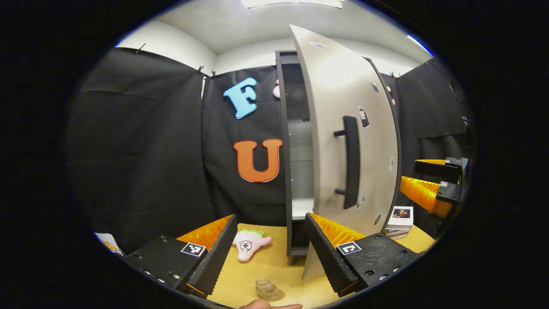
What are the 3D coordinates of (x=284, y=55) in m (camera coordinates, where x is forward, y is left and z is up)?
(0.352, -0.041, 0.396)

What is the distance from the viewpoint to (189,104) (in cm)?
75.9

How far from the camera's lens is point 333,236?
9.1 centimetres

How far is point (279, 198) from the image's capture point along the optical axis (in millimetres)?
810

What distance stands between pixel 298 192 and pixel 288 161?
0.309 meters

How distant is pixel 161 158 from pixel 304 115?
2.723 feet

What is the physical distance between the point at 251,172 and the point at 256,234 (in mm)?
423

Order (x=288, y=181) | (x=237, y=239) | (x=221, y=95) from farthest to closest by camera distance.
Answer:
(x=221, y=95) > (x=237, y=239) > (x=288, y=181)

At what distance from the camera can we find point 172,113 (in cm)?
65.5

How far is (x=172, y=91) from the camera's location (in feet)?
2.043

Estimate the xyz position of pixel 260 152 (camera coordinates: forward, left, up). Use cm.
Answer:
(84.0, 7.4, 2.5)

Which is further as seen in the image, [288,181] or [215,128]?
[215,128]

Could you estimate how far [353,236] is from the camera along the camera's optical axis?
8.3cm

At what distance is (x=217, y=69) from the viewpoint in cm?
95.1

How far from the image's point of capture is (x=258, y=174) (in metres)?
0.836

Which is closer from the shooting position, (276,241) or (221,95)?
(276,241)

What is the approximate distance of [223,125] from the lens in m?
0.882

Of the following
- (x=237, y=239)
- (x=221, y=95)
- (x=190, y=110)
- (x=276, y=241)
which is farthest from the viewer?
(x=221, y=95)

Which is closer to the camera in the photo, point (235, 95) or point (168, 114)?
point (168, 114)

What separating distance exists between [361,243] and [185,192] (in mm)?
923

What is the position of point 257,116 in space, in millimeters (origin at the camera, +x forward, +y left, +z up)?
(858, 98, 296)

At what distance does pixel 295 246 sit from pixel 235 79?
48.22 inches

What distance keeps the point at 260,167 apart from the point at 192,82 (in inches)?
34.26
